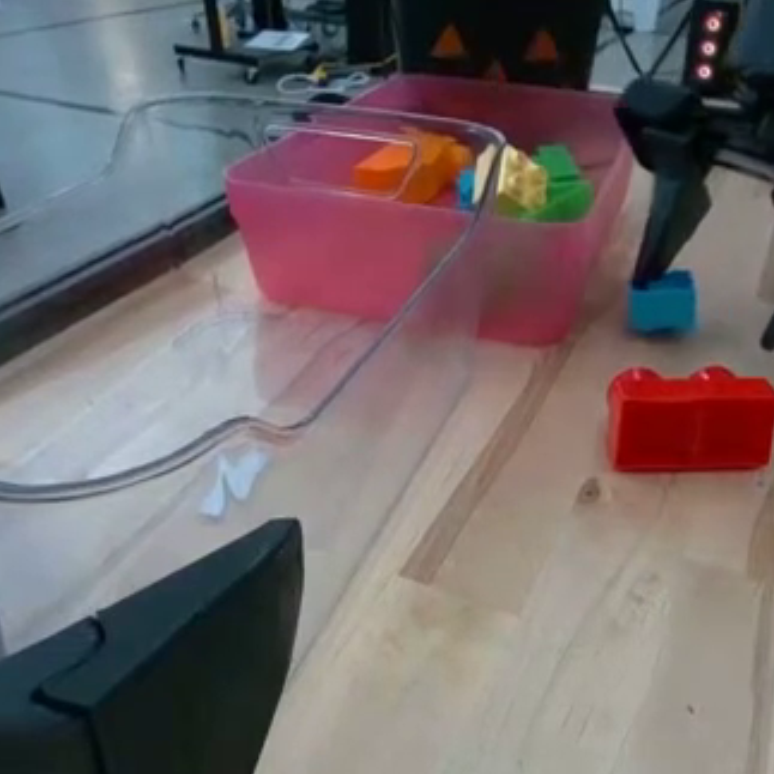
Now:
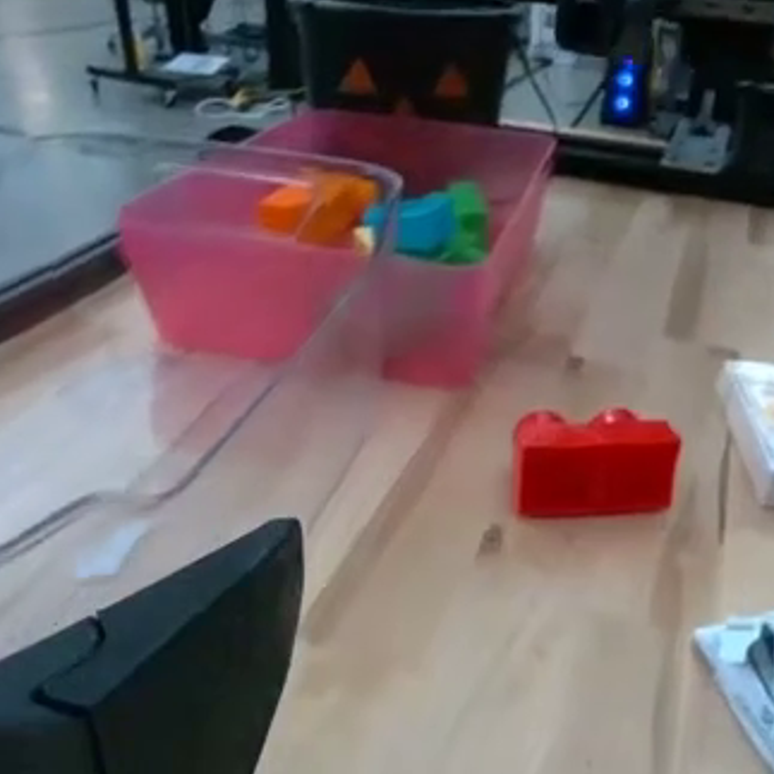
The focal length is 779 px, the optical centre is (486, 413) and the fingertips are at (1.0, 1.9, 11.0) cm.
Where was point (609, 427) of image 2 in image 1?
[707, 384]
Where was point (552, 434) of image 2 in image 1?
[649, 390]
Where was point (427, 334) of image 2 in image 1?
[523, 292]
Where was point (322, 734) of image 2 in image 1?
[427, 668]
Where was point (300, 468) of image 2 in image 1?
[401, 419]
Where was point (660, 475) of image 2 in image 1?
[758, 433]
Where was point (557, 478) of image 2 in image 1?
[654, 433]
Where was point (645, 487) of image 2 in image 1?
[743, 444]
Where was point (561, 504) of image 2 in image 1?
[659, 458]
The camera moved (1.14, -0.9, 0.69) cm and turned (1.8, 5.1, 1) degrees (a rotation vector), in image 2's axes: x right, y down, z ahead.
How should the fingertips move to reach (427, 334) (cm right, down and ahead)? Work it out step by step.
Match in image 1: (523, 292)
Lens distortion: small
With the camera's turn undone = (523, 292) rotated by (-1.8, -5.1, -1) degrees = (452, 317)
Shift in x = 452 - 427 = 25 px
Pixels from centre = 452 - 486 = -34 px
Depth = (focal length * move right - pixels from centre * move ahead) / shift = (779 * 1.14 - (-34) * 0.69) / 25 = (888.06 - (-23.46)) / 25 = 911.52 / 25 = 36.5 cm
Right of the camera = (x - centre x) * depth / focal length = (427 - 486) * 36.5 / 779 = -2.8 cm
Down from the camera = (y - centre y) * depth / focal length = (334 - 413) * 36.5 / 779 = -3.7 cm
Offset = (right, down, depth) - fingertips = (-2.8, -3.7, 36.5) - (1.0, 1.9, 11.0) = (-3.8, -5.6, 25.5) cm
Between the fingers? no
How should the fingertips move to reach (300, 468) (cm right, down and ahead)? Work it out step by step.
Match in image 1: (401, 419)
Lens distortion: small
With the camera's turn undone = (401, 419) rotated by (-1.8, -5.1, -1) degrees = (330, 446)
Shift in x = 330 - 300 = 30 px
Pixels from centre = 330 - 486 = -156 px
Depth = (focal length * move right - pixels from centre * move ahead) / shift = (779 * 1.14 - (-156) * 0.69) / 30 = (888.06 - (-107.64)) / 30 = 995.7 / 30 = 33.2 cm
Right of the camera = (x - centre x) * depth / focal length = (300 - 486) * 33.2 / 779 = -7.9 cm
Down from the camera = (y - centre y) * depth / focal length = (468 - 413) * 33.2 / 779 = 2.3 cm
Offset = (right, down, depth) - fingertips = (-7.9, 2.3, 33.2) - (1.0, 1.9, 11.0) = (-8.9, 0.4, 22.2) cm
Between the fingers? no
